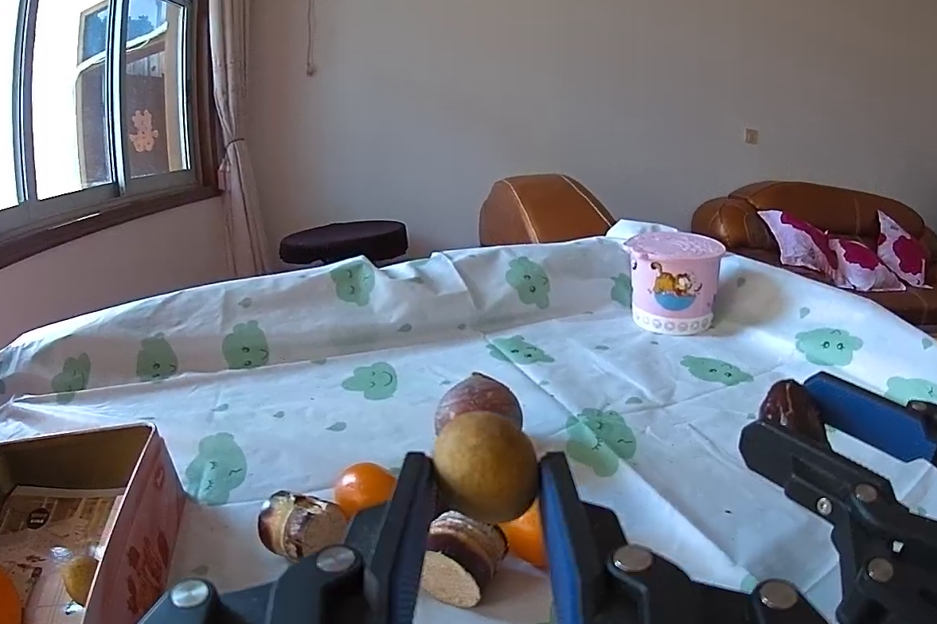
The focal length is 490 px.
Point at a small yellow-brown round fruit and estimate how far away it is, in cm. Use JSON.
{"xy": [487, 466], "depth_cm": 10.9}
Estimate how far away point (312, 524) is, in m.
0.190
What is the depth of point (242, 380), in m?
0.373
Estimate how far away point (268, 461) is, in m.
0.271
